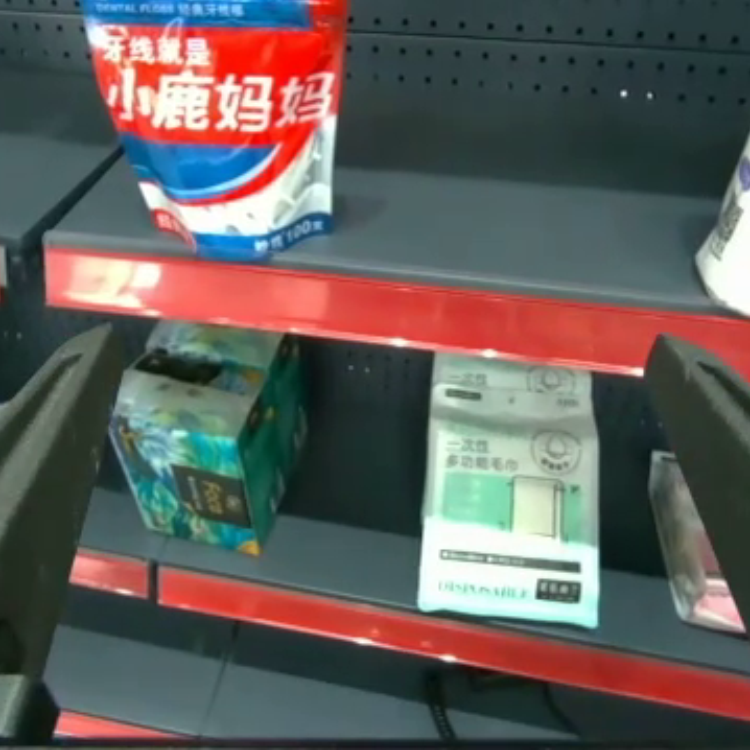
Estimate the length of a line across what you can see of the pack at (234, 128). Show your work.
Actual size ≈ 12.3 cm
Edges: (118, 128), (335, 128)
Size in the image = 335 - 118 = 217 px
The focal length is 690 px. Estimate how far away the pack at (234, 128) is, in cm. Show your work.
Distance = focal length * actual size / size in the image = 690 * 12.3 / 217 = 39.1 cm
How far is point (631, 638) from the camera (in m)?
0.644
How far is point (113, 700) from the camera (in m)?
0.876
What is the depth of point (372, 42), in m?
0.582
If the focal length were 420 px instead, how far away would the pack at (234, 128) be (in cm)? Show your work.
Distance = focal length * actual size / size in the image = 420 * 12.3 / 217 = 23.8 cm
